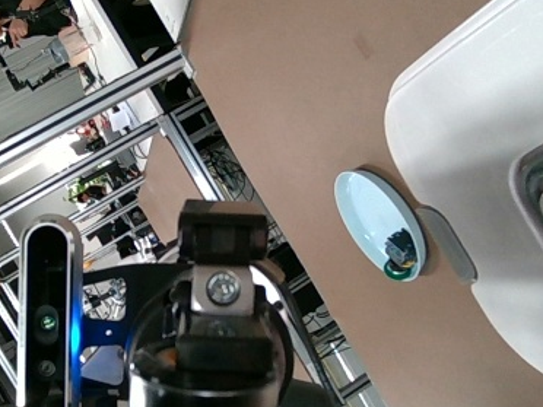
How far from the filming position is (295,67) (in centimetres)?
85.8

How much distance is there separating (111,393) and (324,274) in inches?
40.27

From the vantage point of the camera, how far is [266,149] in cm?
115.9

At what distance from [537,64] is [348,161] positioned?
1.957 ft

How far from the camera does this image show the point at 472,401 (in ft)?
3.07

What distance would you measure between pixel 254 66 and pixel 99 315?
796 mm

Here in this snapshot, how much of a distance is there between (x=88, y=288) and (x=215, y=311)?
0.14 m

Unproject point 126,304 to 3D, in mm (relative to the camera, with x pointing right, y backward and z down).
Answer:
(-66, -248, 45)

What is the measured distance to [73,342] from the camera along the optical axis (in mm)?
224

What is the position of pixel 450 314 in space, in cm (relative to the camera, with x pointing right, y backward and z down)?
(25.3, -84.0, 16.0)

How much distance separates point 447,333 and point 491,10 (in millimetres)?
680

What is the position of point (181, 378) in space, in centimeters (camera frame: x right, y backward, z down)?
(-1.9, -11.7, 3.7)

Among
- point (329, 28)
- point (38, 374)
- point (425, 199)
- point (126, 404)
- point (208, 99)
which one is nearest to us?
point (38, 374)

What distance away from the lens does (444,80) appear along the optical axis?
1.100ft

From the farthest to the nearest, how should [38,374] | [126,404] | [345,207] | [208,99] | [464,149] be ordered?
[208,99], [345,207], [464,149], [126,404], [38,374]

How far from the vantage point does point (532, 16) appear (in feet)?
0.87

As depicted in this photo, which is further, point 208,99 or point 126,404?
point 208,99

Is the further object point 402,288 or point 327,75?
point 402,288

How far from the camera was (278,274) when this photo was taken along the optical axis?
232 millimetres

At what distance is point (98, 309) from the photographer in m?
0.25

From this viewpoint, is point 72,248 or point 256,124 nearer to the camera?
point 72,248

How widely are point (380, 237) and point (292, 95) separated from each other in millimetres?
262

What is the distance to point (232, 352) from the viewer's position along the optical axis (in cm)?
12.1
